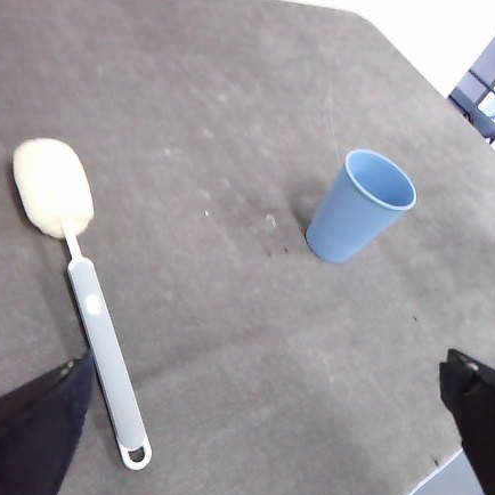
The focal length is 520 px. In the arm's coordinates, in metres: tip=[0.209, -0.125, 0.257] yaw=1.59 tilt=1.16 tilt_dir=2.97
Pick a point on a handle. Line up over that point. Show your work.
Handle: at (130, 433)
Going straight down, the gripper lands: below the image
Offset right in the image ≈ 0.002 m
Offset up in the image ≈ 0.086 m
Image right, in the arm's axes = (cos(yaw), sin(yaw)) = (cos(1.59), sin(1.59)) = (-0.019, 1.000)
Image up, in the arm's axes = (-sin(yaw), cos(yaw)) = (-1.000, -0.019)
Move = offset right · image right + offset up · image up = 0.002 · (-0.019, 1.000) + 0.086 · (-1.000, -0.019) = (-0.086, 0.000) m
Target = tip + move = (0.209, -0.125) + (-0.086, 0.000) = (0.123, -0.125) m
Distance to move = √((-0.086)² + 0.000²) = 0.086 m
Lined up before the move (within 0.02 m)? 0.086 ≥ 0.02, so no
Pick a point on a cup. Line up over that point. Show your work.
Cup: at (381, 183)
Going straight down, the gripper lands: below the image
Offset right in the image ≈ 0.193 m
Offset up in the image ≈ 0.358 m
Image right, in the arm's axes = (cos(yaw), sin(yaw)) = (cos(1.59), sin(1.59)) = (-0.019, 1.000)
Image up, in the arm's axes = (-sin(yaw), cos(yaw)) = (-1.000, -0.019)
Move = offset right · image right + offset up · image up = 0.193 · (-0.019, 1.000) + 0.358 · (-1.000, -0.019) = (-0.362, 0.186) m
Target = tip + move = (0.209, -0.125) + (-0.362, 0.186) = (-0.153, 0.061) m
Distance to move = √((-0.362)² + 0.186²) = 0.407 m
Lined up before the move (within 0.02 m)? 0.407 ≥ 0.02, so no
